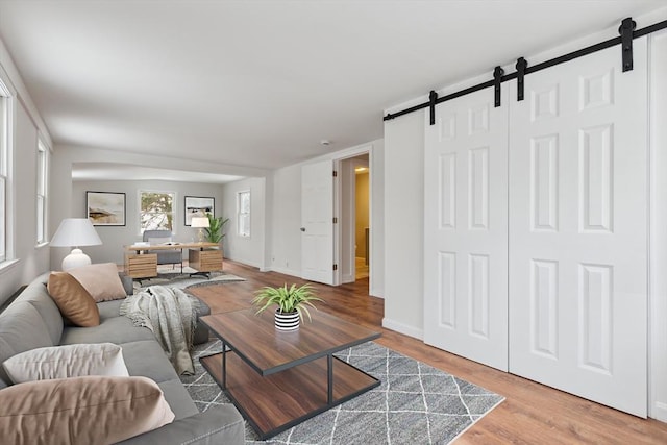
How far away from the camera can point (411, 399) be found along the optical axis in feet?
6.71

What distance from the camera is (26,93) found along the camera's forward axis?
289cm

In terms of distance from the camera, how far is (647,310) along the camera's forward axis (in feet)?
6.11

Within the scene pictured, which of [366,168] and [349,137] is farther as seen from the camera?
[366,168]

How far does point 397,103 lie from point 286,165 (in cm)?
370

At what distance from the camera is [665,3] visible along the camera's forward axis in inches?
70.4

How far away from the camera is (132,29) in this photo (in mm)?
2010

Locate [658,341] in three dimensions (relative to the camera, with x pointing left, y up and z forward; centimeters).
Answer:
(-180, -66, 184)

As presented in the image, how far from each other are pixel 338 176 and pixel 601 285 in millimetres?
4066

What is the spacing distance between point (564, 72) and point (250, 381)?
2.92 meters

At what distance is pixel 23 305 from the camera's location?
165cm

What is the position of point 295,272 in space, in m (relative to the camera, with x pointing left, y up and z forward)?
(0.76, -1.00, 6.61)

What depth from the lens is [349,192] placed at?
235 inches

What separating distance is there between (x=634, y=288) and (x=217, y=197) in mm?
9639

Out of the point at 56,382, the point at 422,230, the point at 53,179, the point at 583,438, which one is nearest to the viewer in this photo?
the point at 56,382

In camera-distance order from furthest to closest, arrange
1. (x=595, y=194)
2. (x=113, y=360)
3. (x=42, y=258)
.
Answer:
(x=42, y=258) > (x=595, y=194) > (x=113, y=360)

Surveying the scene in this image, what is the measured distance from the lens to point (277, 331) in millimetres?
2119

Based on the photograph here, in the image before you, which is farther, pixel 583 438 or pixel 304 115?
pixel 304 115

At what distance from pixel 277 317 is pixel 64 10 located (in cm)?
213

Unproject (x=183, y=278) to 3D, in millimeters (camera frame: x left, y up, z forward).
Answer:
(2818, -1060, 6250)

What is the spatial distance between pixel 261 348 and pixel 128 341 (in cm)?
86

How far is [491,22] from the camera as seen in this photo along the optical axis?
197cm

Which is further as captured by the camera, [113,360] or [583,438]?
[583,438]
